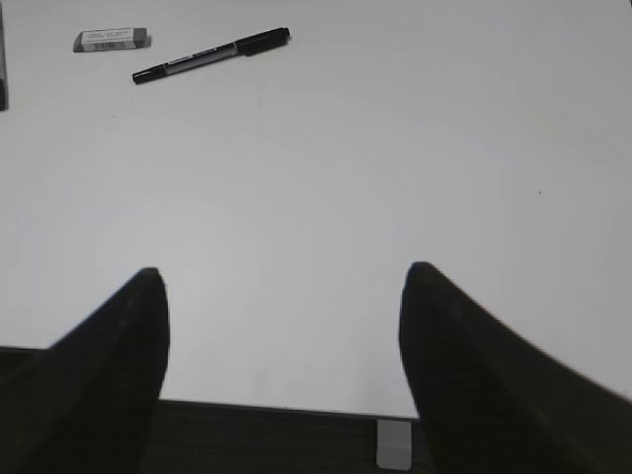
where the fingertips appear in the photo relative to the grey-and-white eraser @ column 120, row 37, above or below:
below
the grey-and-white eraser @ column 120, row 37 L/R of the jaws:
left
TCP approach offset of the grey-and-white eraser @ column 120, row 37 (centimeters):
37
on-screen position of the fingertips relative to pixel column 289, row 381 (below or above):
above
